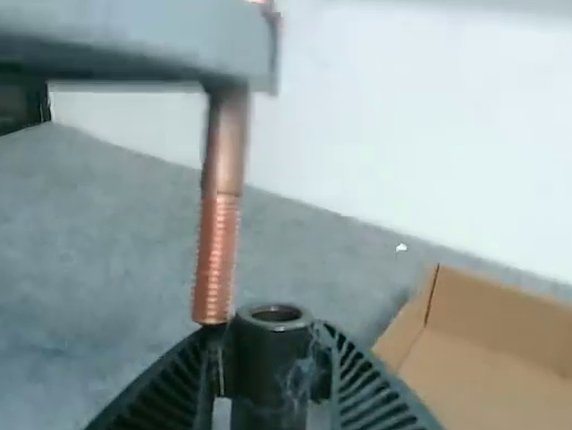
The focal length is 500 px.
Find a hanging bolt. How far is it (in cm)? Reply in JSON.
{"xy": [218, 228], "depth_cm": 11.5}
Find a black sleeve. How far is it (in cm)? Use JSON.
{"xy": [268, 393], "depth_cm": 11.1}
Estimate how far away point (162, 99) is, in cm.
61.3
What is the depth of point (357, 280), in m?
0.417
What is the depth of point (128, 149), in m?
0.668
